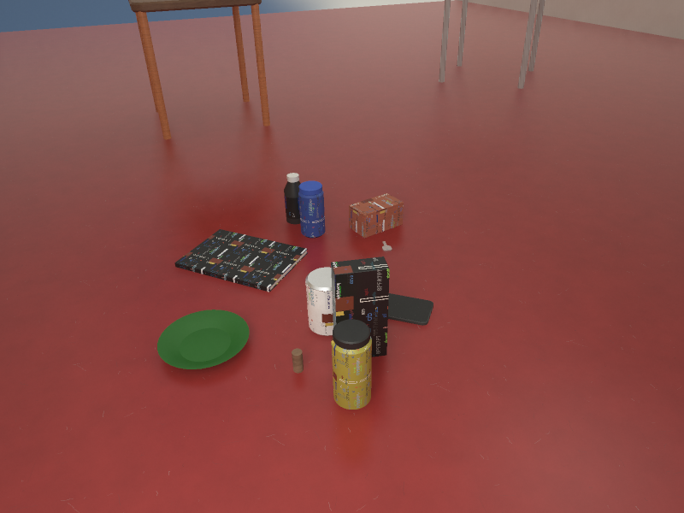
**distance camera point x=388, y=217
Use metres. Tell me briefly.**
1.289 meters.

**Say which is nearer to the lens: the jar seen at x=351, y=363 or the plate seen at x=203, y=339. Tell me briefly.**
The jar, I think.

**Report the depth value at the box seen at x=362, y=297. Use metres. Tell me briefly.**
That's 0.842 meters.

**Point x=327, y=358 — depth, in metres? Tell me briefly.**
0.916 meters.

**If I'm looking through this camera, how far away is point x=286, y=203, in metres? Tell me briefly.**
It's roughly 1.321 meters from the lens.

